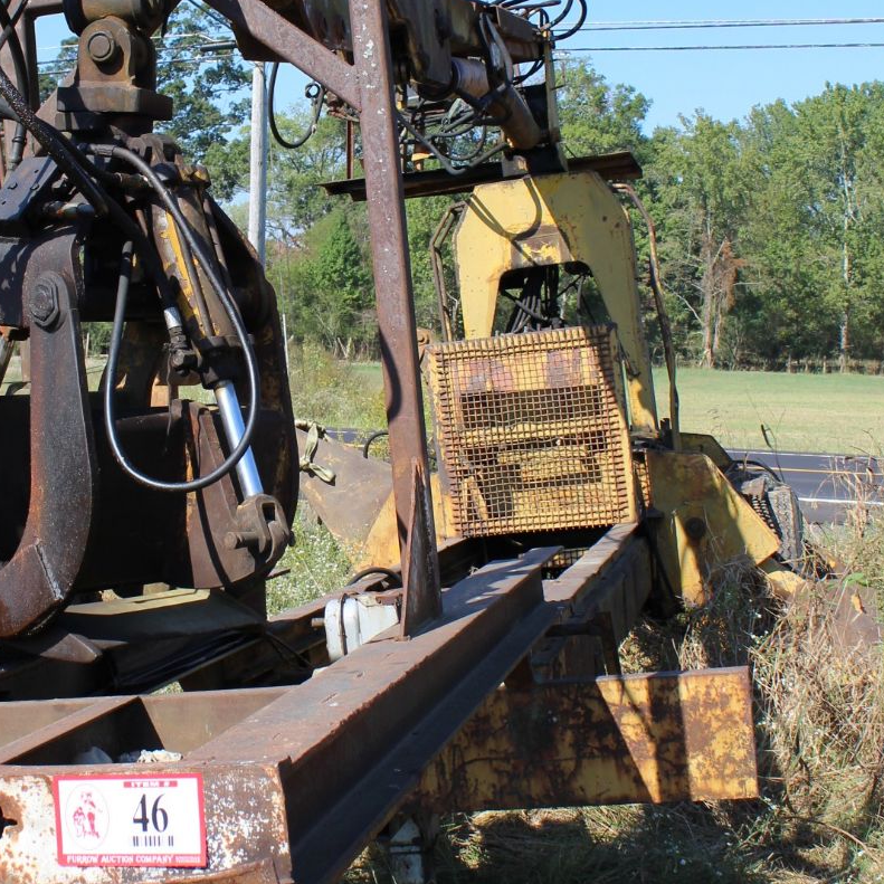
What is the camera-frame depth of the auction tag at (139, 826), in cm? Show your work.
Edge pixels: (55, 819), (205, 819)
Real size parallel to the image plane: about 19.6 cm
Size in the image = 205 - 55 = 150 px
Focal length: about 1580 px
Distance = focal length * real size / size in the image = 1580 * 19.6 / 150 = 206.5 cm
